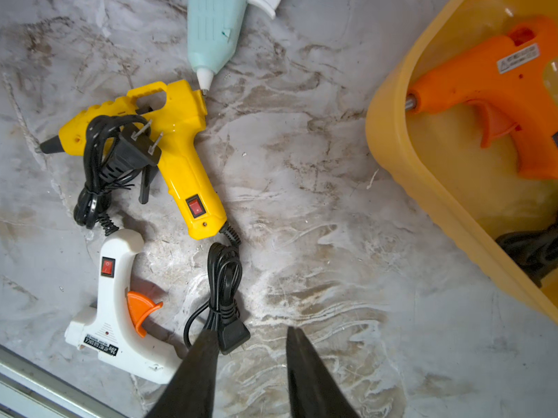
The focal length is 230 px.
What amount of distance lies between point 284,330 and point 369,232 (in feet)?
0.374

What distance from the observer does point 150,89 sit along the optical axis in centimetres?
16.0

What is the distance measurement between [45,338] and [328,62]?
344 mm

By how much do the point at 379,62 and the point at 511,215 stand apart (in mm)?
167

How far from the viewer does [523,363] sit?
0.827 ft

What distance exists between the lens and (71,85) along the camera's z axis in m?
0.173

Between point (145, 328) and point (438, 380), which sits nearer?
point (145, 328)

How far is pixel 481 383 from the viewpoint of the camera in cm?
25.1

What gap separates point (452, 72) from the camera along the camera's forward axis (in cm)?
17.9

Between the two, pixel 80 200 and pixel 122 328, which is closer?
pixel 80 200

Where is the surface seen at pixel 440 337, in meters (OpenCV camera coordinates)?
(0.149, 0.112, 0.240)

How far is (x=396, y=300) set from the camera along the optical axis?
23.0 cm

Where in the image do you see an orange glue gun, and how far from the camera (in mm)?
[509, 91], 187 mm

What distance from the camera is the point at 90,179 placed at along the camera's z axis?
152mm

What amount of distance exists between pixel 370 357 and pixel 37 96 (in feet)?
1.198

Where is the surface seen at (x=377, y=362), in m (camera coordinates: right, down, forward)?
(0.092, 0.136, 0.237)

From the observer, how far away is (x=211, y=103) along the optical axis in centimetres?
18.8
